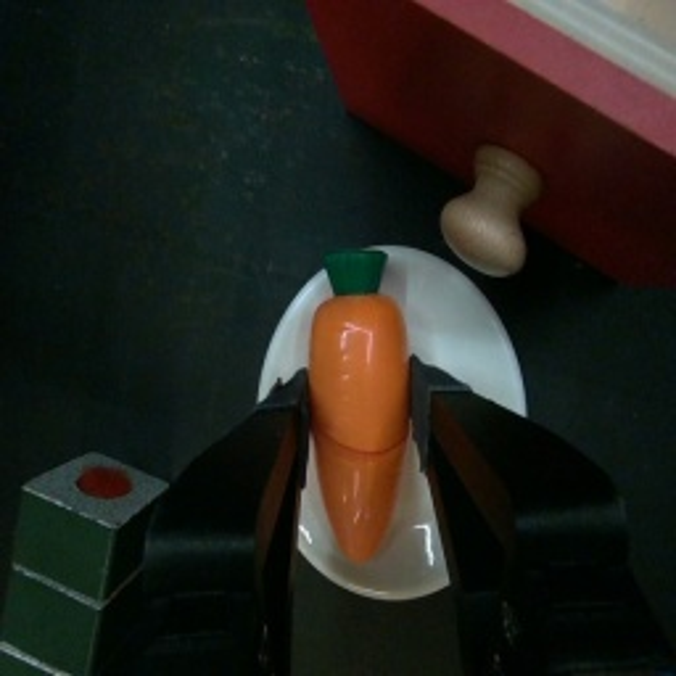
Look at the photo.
Question: Measure the width of the carrot from the image. [cm] Return JSON.
Answer: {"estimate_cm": 3.0}

Question: I want to know how far the wooden box is from the camera. [cm] Return JSON.
Answer: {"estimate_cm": 7.5}

Question: depth from camera for the carrot
[cm] Return JSON.
Answer: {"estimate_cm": 12.4}

Question: how far between the wooden box @ (x=526, y=109) and the carrot @ (x=360, y=410)
[cm] Return JSON.
Answer: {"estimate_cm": 7.4}

